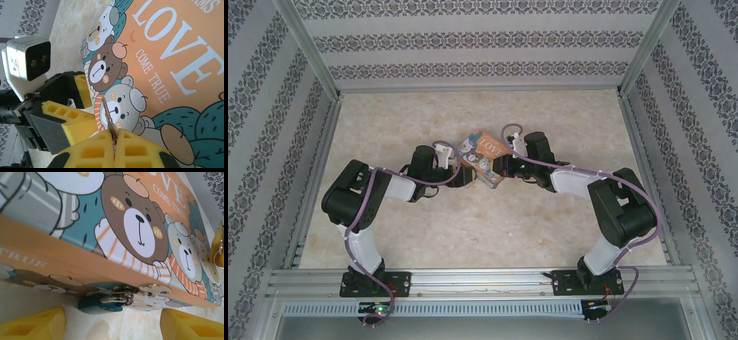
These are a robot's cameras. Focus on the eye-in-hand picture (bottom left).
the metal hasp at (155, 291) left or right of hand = right
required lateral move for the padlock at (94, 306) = left
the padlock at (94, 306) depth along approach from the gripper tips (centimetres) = 1.0
